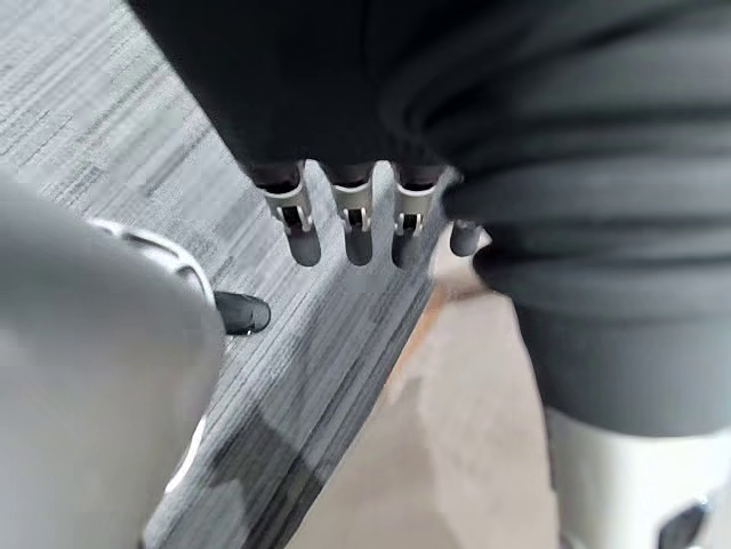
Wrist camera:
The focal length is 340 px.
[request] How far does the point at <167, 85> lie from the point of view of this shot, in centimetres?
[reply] 67.5
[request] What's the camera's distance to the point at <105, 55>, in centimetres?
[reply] 65.4
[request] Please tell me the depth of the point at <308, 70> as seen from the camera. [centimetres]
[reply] 6.5
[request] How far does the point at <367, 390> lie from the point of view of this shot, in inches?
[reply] 27.1
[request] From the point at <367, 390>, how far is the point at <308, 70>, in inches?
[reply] 26.4
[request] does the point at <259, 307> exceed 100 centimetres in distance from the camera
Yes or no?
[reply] no
